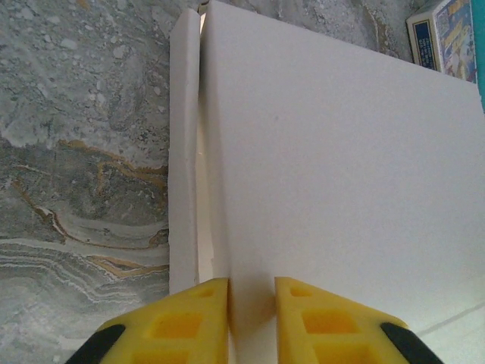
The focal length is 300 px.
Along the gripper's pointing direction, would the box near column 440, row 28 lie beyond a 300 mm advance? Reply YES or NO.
NO
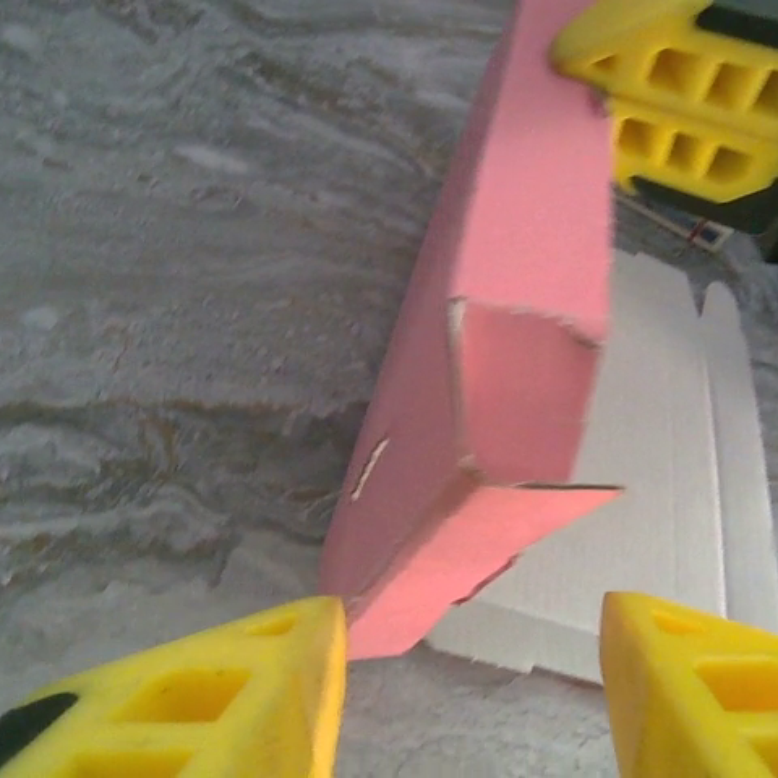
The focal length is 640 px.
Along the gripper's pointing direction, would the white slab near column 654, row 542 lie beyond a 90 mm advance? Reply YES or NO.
YES
